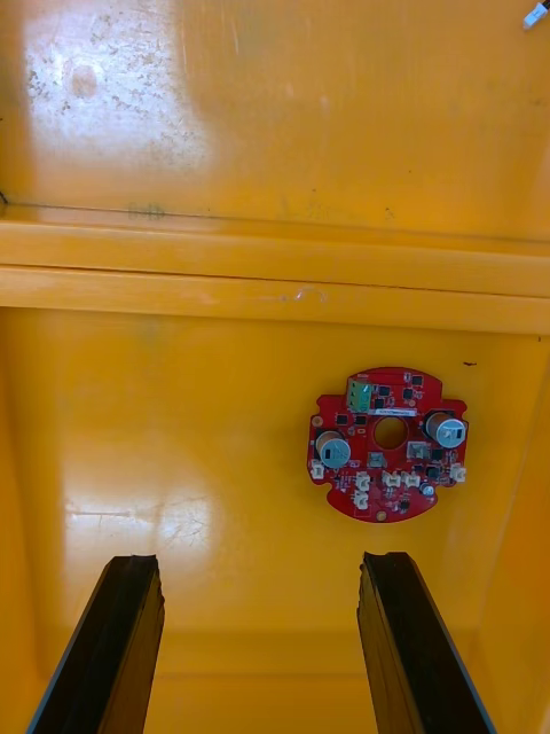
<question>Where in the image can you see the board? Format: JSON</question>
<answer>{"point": [386, 444]}</answer>
